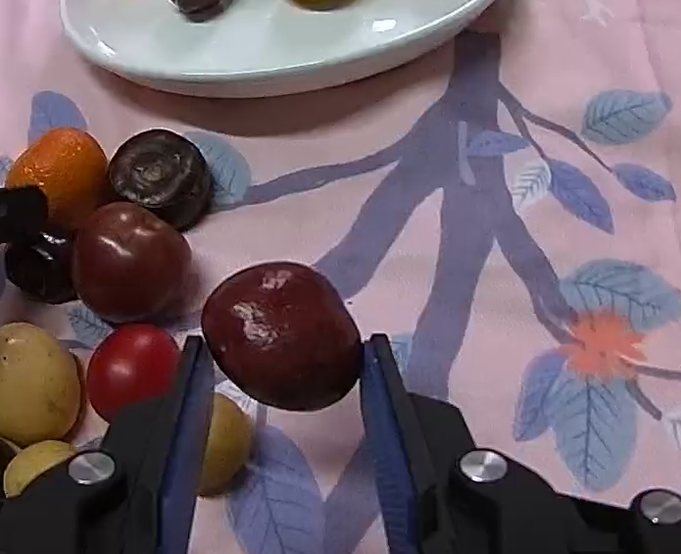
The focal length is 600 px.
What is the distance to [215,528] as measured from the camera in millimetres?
160

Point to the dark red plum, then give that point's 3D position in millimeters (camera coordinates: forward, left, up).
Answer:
[281,336], at (112, 11, -11)

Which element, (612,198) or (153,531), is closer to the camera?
(153,531)

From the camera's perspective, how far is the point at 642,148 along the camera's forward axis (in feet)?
0.712

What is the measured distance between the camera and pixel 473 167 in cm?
22.2

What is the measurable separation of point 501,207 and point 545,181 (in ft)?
0.072

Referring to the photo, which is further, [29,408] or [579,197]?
[579,197]

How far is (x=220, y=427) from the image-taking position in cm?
15.9

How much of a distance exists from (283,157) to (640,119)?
0.150 m

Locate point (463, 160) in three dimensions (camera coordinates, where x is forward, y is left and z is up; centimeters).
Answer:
(22.5, -4.8, 4.4)

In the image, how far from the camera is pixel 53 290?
7.82 inches

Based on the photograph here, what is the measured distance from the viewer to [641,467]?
0.150 m

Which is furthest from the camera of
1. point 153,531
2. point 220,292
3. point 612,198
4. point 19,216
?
point 612,198

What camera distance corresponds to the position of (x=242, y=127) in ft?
0.823

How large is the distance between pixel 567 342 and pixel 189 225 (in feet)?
0.467

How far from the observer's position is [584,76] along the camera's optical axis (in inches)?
9.50

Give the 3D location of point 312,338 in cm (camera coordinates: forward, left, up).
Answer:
(11.3, 0.5, -1.2)

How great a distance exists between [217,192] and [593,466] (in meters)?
0.168

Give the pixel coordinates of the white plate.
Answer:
(397, 32)
